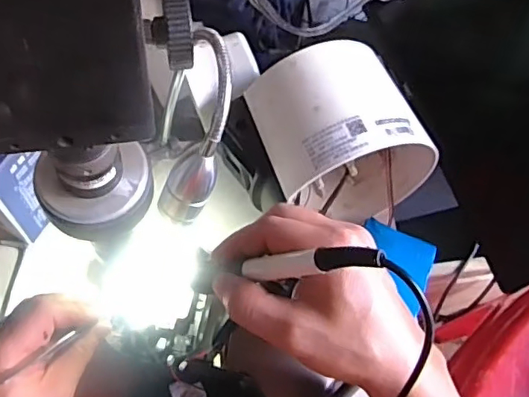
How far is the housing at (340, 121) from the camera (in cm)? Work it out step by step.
Opposite edges: (284, 58), (389, 221)
Actual size ≈ 16.3 cm
Size in the image = √((389 − 284)² + (221 − 58)²) = 194 px
Focal length ≈ 550 px
Distance = focal length × actual size ÷ size in the image = 550 × 16.3 ÷ 194 = 46.2 cm
